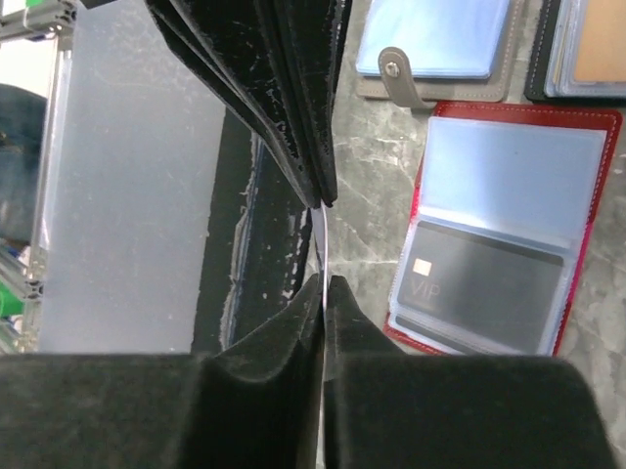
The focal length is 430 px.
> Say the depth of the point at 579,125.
20.9 cm
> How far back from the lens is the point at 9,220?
85.1 cm
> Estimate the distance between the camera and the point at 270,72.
11.1 cm
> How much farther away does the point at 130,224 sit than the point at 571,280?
30.0 cm
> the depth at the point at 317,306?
11.2 cm
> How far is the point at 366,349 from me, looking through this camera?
8.2 cm
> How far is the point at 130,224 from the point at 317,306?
45.2 cm
